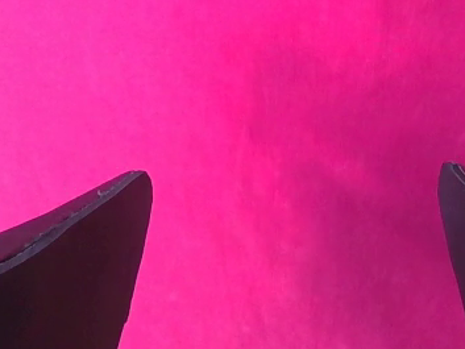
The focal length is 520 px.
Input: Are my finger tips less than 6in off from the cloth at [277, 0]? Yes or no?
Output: Yes
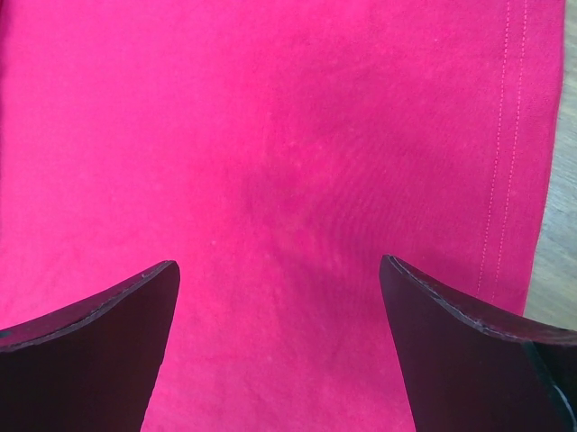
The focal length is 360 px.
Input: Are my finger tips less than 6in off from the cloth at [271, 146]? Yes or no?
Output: Yes
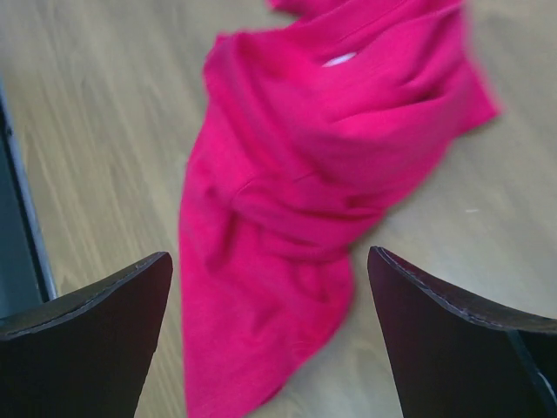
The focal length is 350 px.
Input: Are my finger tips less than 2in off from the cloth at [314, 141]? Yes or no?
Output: No
